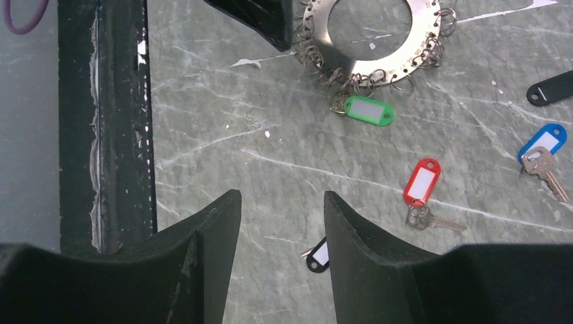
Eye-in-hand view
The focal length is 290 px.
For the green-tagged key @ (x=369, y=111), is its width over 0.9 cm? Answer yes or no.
yes
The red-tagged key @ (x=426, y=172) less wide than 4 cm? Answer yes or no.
yes
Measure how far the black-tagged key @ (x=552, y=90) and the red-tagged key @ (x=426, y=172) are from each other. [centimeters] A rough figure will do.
14 cm
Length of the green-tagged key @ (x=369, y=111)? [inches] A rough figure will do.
2 in
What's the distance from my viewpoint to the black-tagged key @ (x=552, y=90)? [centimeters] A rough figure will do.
27 cm
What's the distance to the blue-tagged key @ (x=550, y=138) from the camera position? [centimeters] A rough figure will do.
26 cm
